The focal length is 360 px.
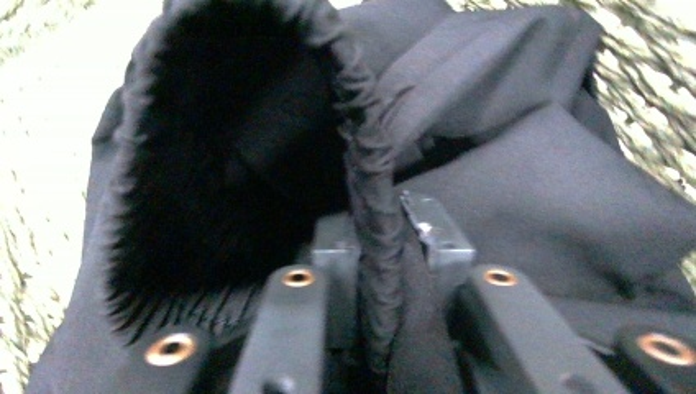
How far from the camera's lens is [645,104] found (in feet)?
0.544

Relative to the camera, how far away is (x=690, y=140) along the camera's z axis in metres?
0.159

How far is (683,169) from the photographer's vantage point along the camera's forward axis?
0.157 m

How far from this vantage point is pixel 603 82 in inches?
6.73
